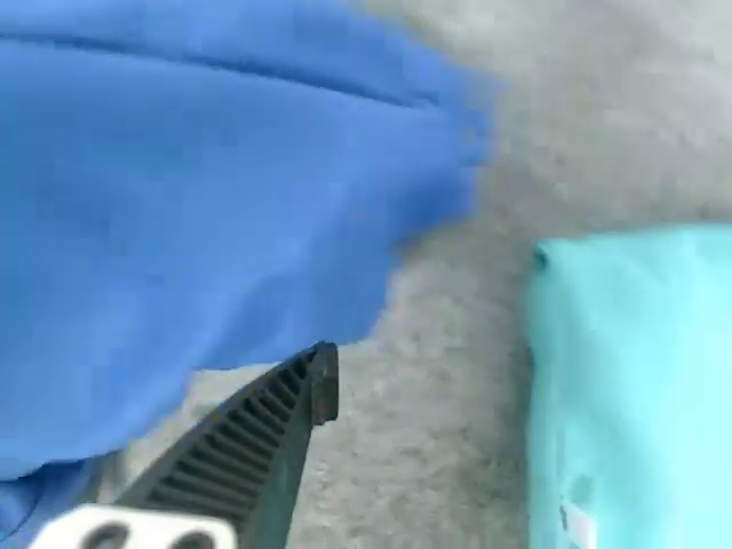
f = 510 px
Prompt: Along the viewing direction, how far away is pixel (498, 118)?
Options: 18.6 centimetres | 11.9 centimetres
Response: 18.6 centimetres

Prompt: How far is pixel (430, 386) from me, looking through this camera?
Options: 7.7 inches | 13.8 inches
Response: 7.7 inches

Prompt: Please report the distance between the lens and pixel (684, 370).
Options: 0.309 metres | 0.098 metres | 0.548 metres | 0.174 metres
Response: 0.174 metres

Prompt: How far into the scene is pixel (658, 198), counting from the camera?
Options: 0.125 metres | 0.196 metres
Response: 0.196 metres

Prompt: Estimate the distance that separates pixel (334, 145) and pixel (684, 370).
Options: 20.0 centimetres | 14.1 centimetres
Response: 14.1 centimetres

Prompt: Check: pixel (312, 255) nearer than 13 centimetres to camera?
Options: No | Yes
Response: No

